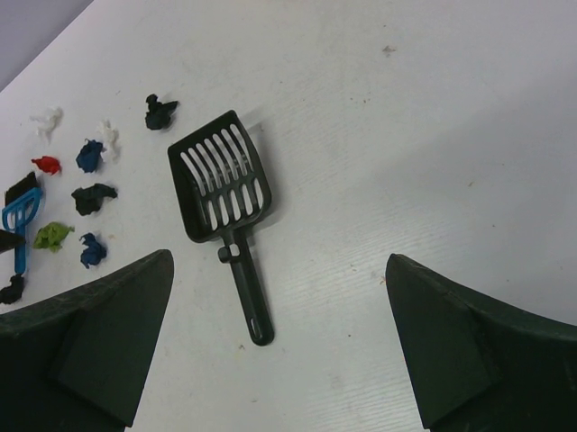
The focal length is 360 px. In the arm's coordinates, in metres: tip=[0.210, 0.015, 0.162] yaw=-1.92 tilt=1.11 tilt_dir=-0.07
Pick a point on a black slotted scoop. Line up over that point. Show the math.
Black slotted scoop: pixel (223, 193)
Going straight down, the gripper lands at: (380, 267)
Error right in the image ≈ -0.164 m
Error up in the image ≈ 0.080 m
Image right, in the arm's axes = (cos(yaw), sin(yaw)) = (cos(-1.92), sin(-1.92)) = (-0.342, -0.940)
Image up, in the arm's axes = (-sin(yaw), cos(yaw)) = (0.940, -0.342)
Move = error right * image right + error up * image up = -0.164 * (-0.342, -0.940) + 0.080 * (0.940, -0.342) = (0.131, 0.127) m
New position = tip + move = (0.210, 0.015) + (0.131, 0.127) = (0.341, 0.142) m
Length of the move = sqrt(0.131^2 + 0.127^2) = 0.182 m
Lined up already (within 0.02 m)? 0.182 >= 0.02, so no
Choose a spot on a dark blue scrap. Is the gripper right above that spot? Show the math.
Dark blue scrap: pixel (95, 252)
Going straight down, the gripper lands at: (380, 267)
Error right in the image ≈ -0.359 m
Error up in the image ≈ 0.021 m
Image right, in the arm's axes = (cos(yaw), sin(yaw)) = (cos(-1.92), sin(-1.92)) = (-0.342, -0.940)
Image up, in the arm's axes = (-sin(yaw), cos(yaw)) = (0.940, -0.342)
Move = error right * image right + error up * image up = -0.359 * (-0.342, -0.940) + 0.021 * (0.940, -0.342) = (0.143, 0.330) m
New position = tip + move = (0.210, 0.015) + (0.143, 0.330) = (0.353, 0.345) m
Length of the move = sqrt(0.143^2 + 0.330^2) = 0.360 m
Lined up (within 0.02 m)? 0.360 >= 0.02, so no
